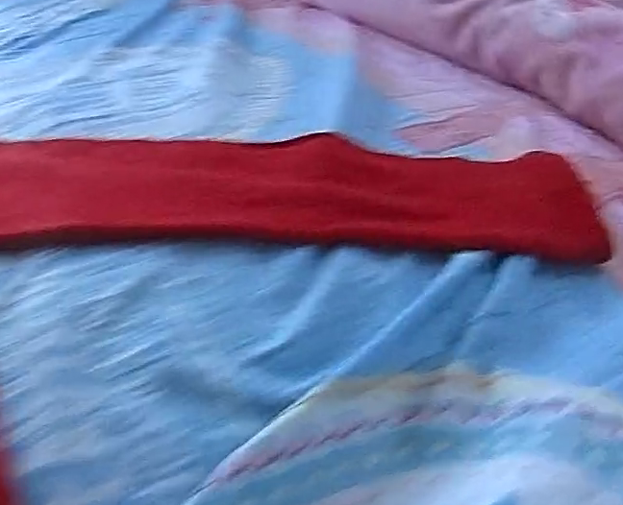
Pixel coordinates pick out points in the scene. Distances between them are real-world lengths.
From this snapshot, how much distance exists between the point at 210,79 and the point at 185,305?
31.2cm

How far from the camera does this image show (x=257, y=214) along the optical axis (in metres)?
0.321

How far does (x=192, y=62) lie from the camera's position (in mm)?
565

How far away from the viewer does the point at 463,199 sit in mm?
355

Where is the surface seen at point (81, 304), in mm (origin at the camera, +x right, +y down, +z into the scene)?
(-108, 23, 263)

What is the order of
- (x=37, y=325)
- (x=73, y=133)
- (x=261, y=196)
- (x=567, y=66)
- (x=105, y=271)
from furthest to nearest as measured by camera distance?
(x=567, y=66), (x=73, y=133), (x=261, y=196), (x=105, y=271), (x=37, y=325)

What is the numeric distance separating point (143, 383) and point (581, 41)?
484 mm

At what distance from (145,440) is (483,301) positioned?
174 millimetres

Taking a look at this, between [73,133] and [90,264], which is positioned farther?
[73,133]

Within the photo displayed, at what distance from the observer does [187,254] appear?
11.76 inches

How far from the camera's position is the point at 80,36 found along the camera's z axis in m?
0.712

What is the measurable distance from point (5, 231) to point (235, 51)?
363 millimetres

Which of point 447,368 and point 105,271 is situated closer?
point 447,368

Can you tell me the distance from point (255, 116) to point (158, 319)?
0.239m

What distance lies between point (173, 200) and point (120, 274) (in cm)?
6.7

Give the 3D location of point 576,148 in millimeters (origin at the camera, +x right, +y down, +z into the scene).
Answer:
(219, -91, 446)

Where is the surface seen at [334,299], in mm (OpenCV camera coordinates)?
(11, 21, 278)

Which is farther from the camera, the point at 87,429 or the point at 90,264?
the point at 90,264

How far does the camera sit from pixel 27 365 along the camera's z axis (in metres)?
0.231

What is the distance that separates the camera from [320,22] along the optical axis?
0.712m

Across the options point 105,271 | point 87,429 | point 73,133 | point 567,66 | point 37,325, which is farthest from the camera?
point 567,66

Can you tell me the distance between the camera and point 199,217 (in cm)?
31.7

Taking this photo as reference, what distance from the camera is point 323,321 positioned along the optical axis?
0.266 meters
